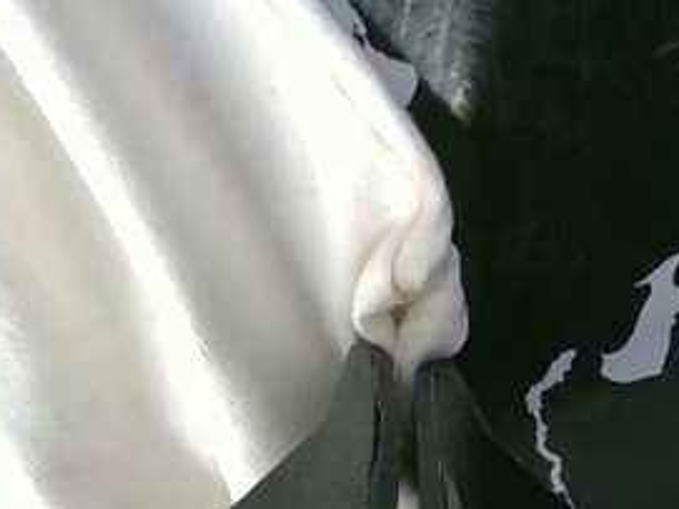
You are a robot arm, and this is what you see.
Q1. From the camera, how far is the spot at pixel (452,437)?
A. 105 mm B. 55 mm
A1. A. 105 mm

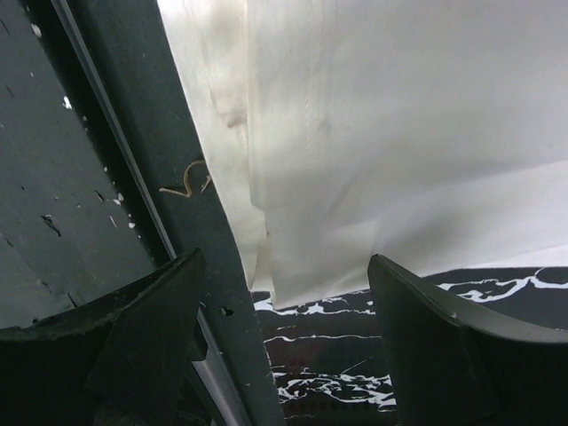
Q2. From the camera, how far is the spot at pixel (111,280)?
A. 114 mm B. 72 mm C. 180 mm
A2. C. 180 mm

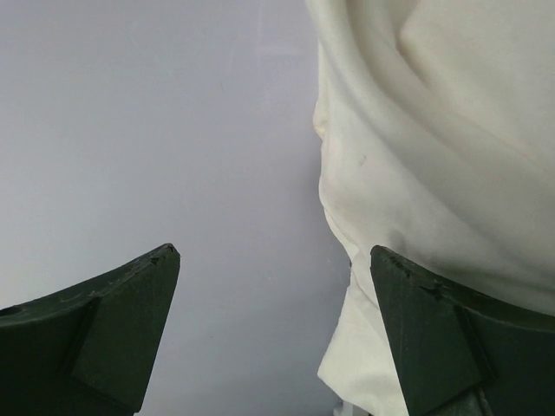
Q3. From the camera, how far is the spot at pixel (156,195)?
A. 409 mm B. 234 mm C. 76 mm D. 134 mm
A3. B. 234 mm

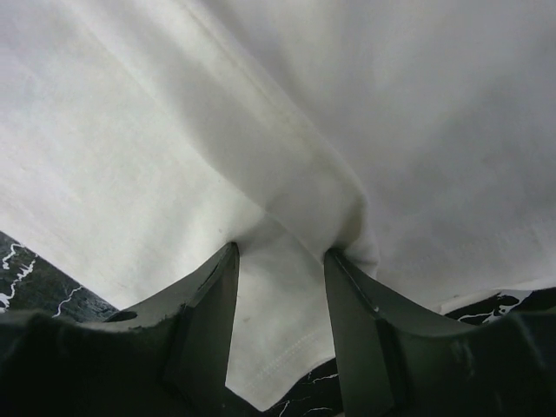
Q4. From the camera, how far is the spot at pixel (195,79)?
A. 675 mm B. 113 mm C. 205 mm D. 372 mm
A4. B. 113 mm

